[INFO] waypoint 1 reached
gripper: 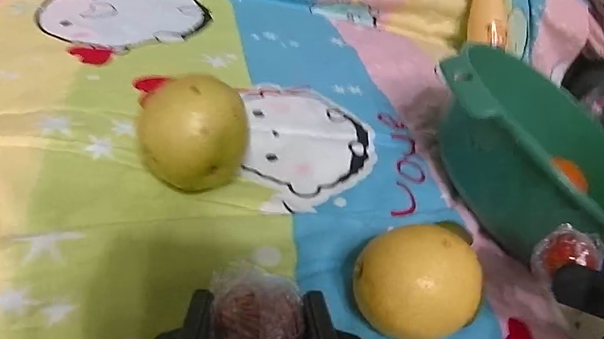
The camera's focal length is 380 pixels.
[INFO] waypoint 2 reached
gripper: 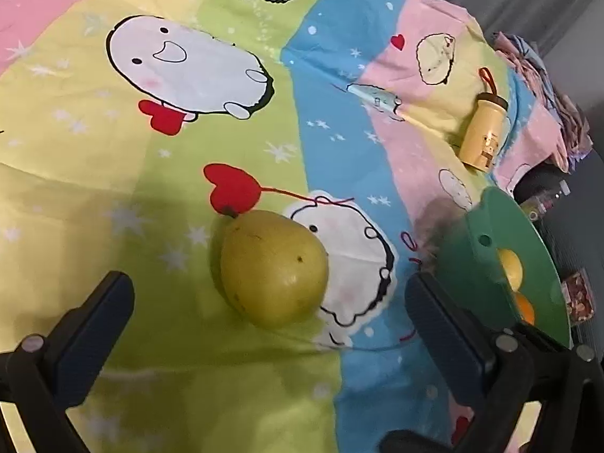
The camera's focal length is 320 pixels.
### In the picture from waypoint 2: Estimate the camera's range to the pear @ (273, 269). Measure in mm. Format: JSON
{"value_mm": 140}

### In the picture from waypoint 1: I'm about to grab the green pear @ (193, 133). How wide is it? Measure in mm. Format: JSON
{"value_mm": 52}

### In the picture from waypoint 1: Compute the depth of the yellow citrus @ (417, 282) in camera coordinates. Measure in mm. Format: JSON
{"value_mm": 131}

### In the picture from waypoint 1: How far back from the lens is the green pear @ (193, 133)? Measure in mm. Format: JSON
{"value_mm": 161}

